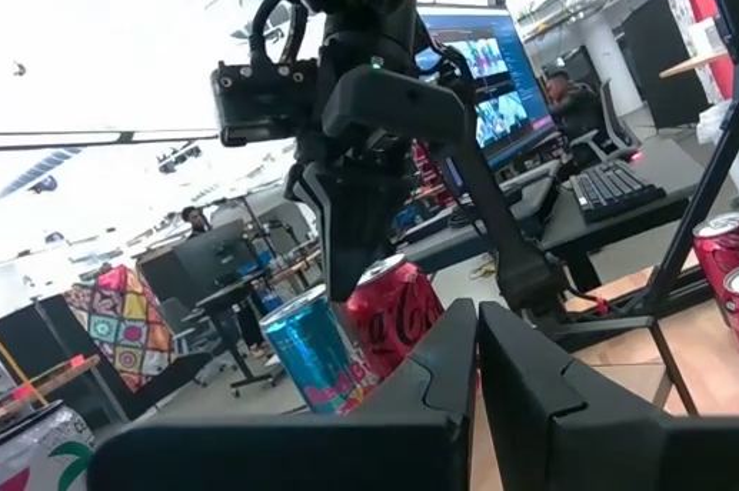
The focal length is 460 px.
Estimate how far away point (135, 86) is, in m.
3.552
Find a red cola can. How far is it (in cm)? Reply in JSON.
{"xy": [731, 246], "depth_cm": 47.4}
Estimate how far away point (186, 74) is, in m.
3.783
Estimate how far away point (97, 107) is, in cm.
337.1
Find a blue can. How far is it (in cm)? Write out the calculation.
Location: (310, 336)
Opposite edges: (289, 373), (354, 334)
Apparent size = √((354 − 289)² + (373 − 334)²) = 76 px
True size ≈ 4.6 cm
Depth = focal length × true size ÷ apparent size = 460 × 4.6 ÷ 76 = 27.8 cm
